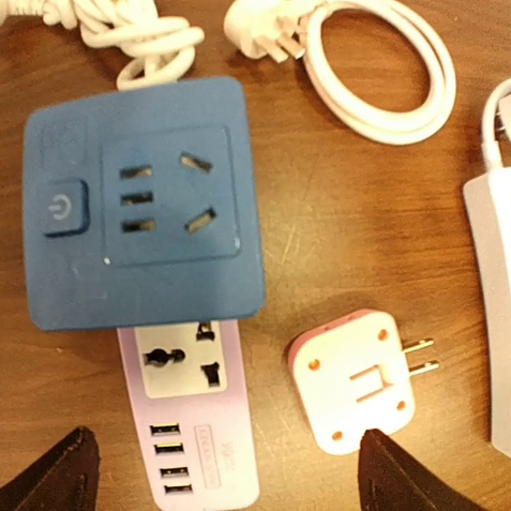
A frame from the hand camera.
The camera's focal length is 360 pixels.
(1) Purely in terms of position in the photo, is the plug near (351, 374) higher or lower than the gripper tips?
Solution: higher
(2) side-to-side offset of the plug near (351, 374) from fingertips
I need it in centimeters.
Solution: right: 5.8 cm
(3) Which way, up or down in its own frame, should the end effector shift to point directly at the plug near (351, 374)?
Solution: down
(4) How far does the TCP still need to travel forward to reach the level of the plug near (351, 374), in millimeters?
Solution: 59 mm
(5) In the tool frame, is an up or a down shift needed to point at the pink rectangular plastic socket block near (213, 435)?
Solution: down
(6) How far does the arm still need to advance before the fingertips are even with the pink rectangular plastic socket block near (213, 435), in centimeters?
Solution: 3.5 cm
